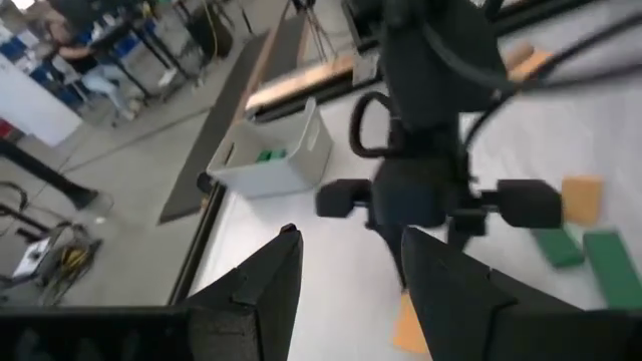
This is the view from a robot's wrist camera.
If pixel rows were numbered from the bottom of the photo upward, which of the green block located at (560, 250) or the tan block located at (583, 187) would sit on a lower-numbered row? the green block
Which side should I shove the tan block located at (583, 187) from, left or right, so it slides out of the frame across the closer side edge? left
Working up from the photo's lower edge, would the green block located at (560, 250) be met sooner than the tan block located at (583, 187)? yes
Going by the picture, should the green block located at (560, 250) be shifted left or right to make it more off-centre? right
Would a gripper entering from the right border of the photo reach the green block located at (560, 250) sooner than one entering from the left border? yes
